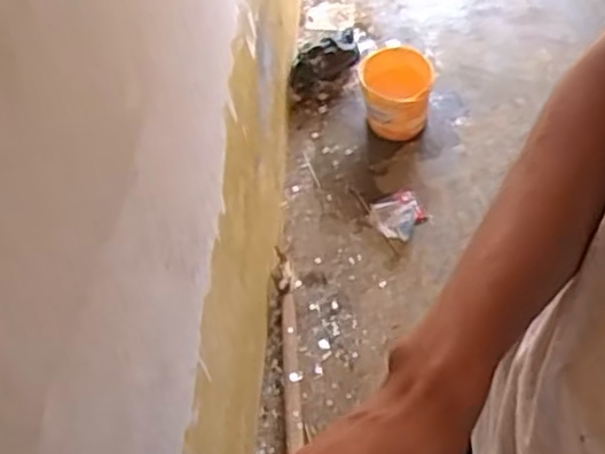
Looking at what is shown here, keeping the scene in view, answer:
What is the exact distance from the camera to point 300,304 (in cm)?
154.5

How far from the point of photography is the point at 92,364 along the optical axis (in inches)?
27.59

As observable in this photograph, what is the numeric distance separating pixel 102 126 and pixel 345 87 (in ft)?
3.68

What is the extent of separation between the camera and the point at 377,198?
63.83 inches

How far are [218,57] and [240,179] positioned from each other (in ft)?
0.70

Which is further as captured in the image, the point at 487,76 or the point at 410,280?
the point at 487,76

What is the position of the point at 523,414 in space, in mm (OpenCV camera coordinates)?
(122, 103, 427)

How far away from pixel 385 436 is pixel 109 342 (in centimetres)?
44.9

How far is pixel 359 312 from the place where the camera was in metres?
1.53

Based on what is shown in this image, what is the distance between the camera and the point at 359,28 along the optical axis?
1843mm

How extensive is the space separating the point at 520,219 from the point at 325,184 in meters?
1.29

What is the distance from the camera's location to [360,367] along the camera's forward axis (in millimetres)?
1490

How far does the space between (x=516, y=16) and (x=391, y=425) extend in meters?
1.71

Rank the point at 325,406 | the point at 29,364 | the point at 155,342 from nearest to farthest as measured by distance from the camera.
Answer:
the point at 29,364, the point at 155,342, the point at 325,406

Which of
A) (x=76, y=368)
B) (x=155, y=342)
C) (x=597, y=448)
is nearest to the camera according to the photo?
(x=597, y=448)

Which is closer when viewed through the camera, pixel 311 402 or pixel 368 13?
pixel 311 402

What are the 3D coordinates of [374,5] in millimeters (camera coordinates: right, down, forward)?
(177, -550, 1885)

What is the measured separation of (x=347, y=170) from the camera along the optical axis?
5.499ft

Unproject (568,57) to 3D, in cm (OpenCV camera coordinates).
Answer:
(63.6, -40.3, 178.5)

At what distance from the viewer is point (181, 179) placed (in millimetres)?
946

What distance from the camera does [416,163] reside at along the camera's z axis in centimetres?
166.6

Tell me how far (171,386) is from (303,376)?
58.0 cm

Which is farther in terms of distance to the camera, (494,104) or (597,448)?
(494,104)
